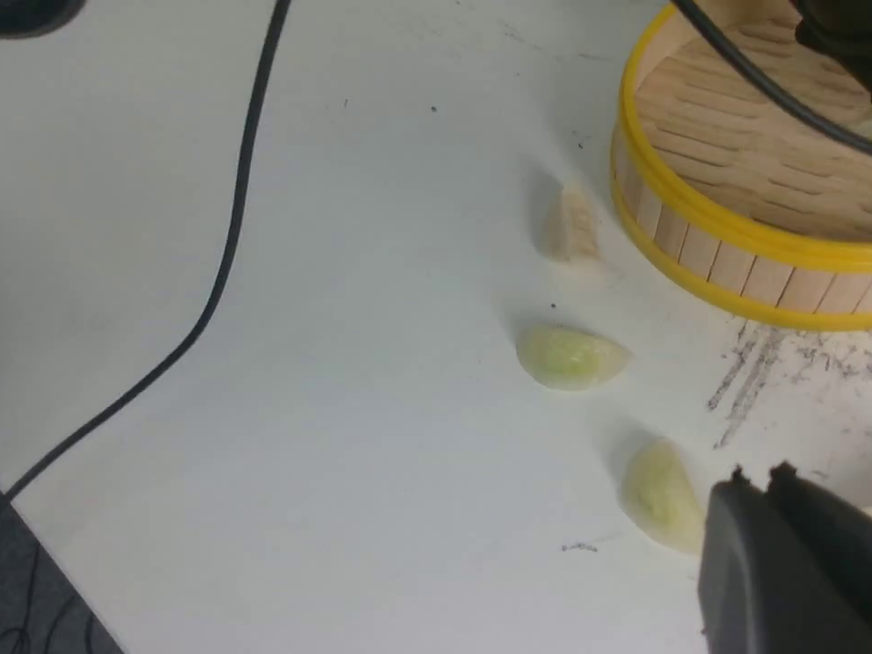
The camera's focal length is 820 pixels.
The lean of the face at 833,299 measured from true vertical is 0°.
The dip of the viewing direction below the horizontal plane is 56°.
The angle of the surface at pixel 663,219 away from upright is 0°.
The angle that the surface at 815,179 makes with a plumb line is 88°.
